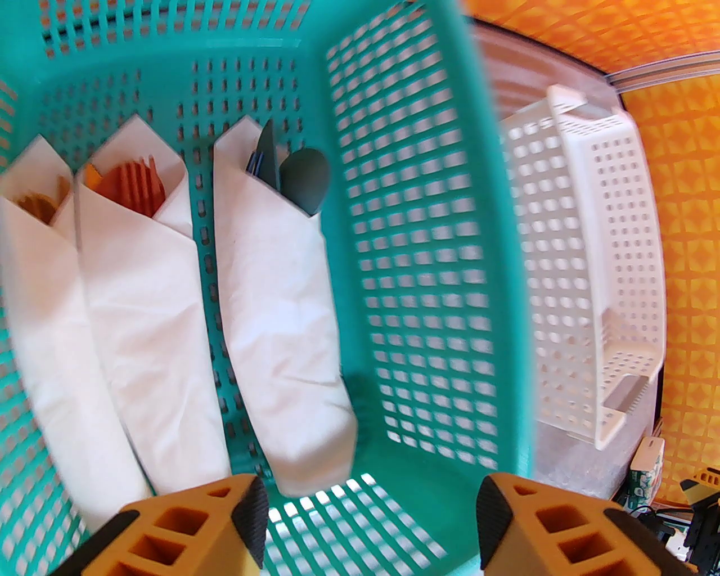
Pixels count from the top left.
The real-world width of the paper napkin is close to 57 mm.
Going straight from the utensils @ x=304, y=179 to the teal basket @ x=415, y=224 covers 59 mm.
